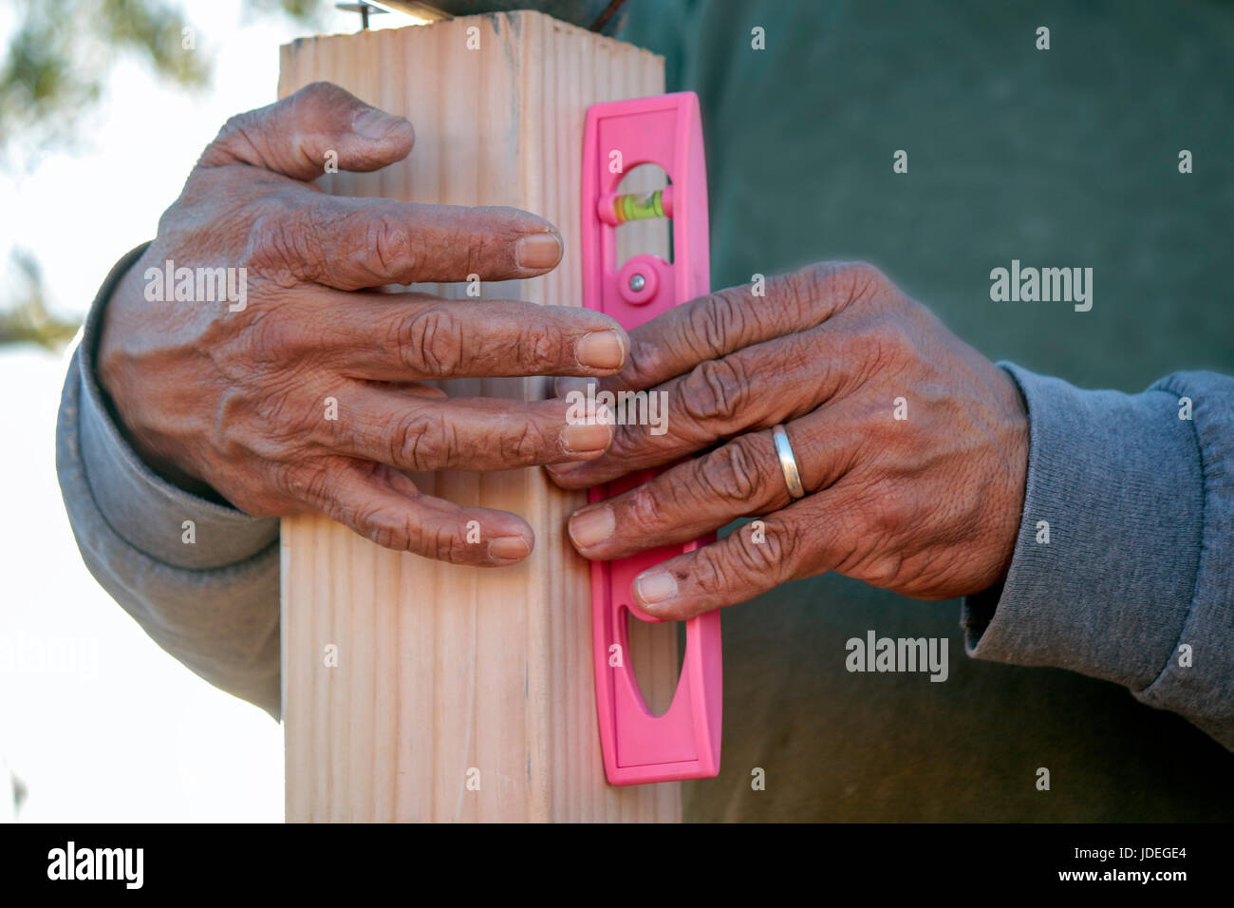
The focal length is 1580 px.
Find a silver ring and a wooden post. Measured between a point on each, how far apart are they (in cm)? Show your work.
Silver ring: at (788, 463), depth ~ 49.6 cm
Wooden post: at (408, 617), depth ~ 49.9 cm
Offset in the image plane ~ 12.9 cm
Depth offset = 49.9 - 49.6 = 0.3 cm
Straight-line distance = sqrt(offset in the image plane**2 + depth offset**2) = sqrt(12.9**2 + 0.3**2) = 12.9 cm
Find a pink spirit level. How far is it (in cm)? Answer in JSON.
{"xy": [637, 304], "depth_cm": 51.7}
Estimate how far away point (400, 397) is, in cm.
48.0
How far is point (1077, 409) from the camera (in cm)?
54.3
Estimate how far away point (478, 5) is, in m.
0.496
